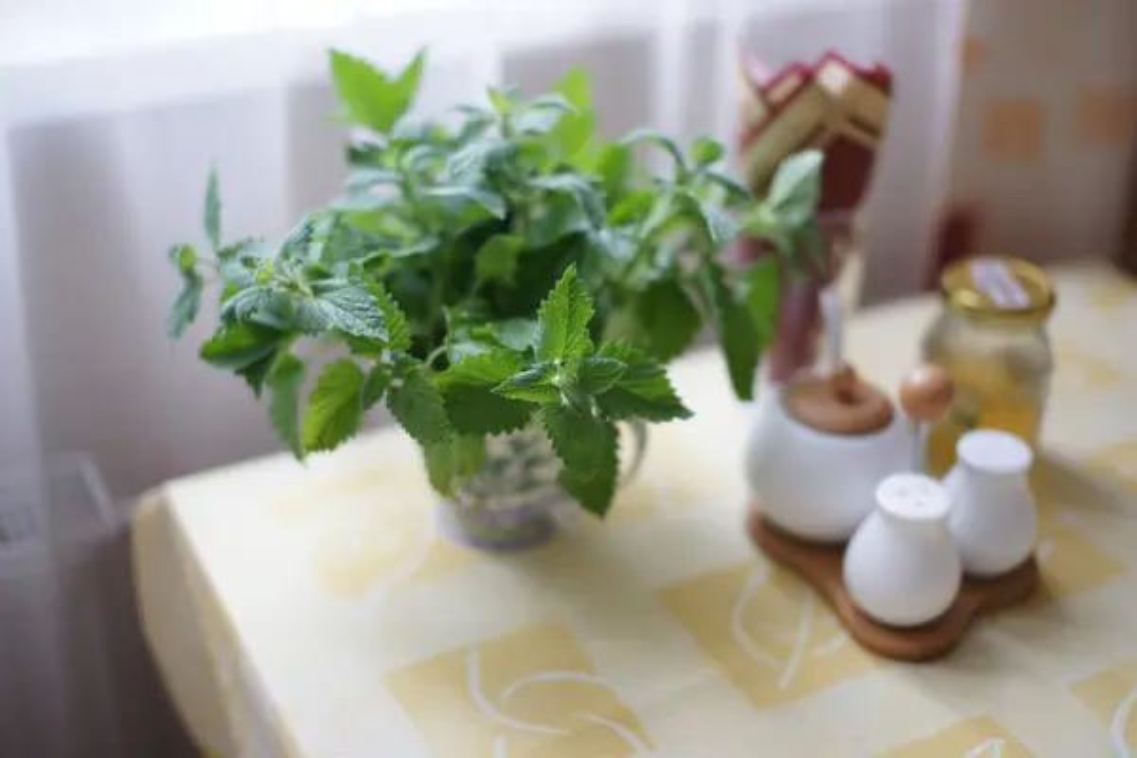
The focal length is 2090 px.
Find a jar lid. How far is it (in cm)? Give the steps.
Location: (999, 290)
Edge pixels: (940, 281), (1054, 300)
Span in pixels = √((1054 - 940)² + (300 - 281)²) = 116 px
Actual span ≈ 6.6 cm
Depth = focal length · actual span / span in pixels = 2090 · 6.6 / 116 = 118.9 cm
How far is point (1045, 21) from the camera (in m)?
1.485
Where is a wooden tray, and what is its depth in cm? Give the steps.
Location: (880, 633)
Edge pixels: (751, 539), (1024, 599)
Span in pixels = √((1024 - 751)² + (599 - 539)²) = 280 px
Actual span ≈ 14.6 cm
Depth = focal length · actual span / span in pixels = 2090 · 14.6 / 280 = 109.0 cm
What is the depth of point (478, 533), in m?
1.139
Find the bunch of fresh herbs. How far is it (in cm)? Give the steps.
Location: (499, 279)
Edge pixels: (169, 319), (817, 245)
Span in pixels = √((817 - 169)² + (319 - 245)²) = 652 px
Actual span ≈ 33.2 cm
Depth = focal length · actual span / span in pixels = 2090 · 33.2 / 652 = 106.4 cm
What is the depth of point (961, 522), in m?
1.093
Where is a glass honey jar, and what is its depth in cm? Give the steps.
Location: (992, 351)
Edge pixels: (942, 474), (1005, 258)
Span in pixels = √((1005 - 942)² + (474 - 258)²) = 225 px
Actual span ≈ 12.9 cm
Depth = focal length · actual span / span in pixels = 2090 · 12.9 / 225 = 119.8 cm
